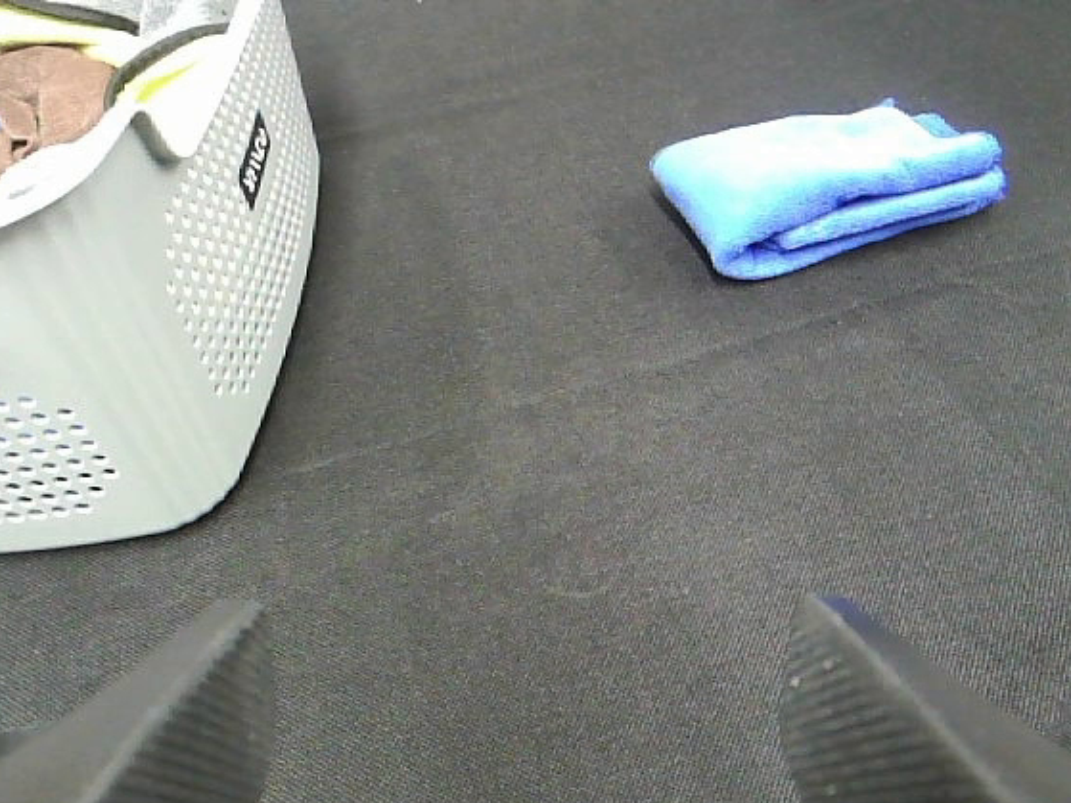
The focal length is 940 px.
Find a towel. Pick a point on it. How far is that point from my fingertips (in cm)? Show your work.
Where the fingertips would meet: at (526, 666), depth ~ 12.1 cm
Towel: at (788, 192), depth ~ 49.0 cm
Ahead = object depth - fingertip depth = 49.0 - 12.1 = 36.9 cm
Right of the fingertips ~ 13.5 cm
Down from the fingertips ~ -14.8 cm
Straight-line distance = sqrt(ahead**2 + right**2 + down**2) = sqrt(36.9**2 + 13.5**2 + (-14.8)**2) = 42.0 cm
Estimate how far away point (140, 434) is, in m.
0.388
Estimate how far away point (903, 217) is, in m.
0.510
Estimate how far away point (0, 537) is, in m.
0.428
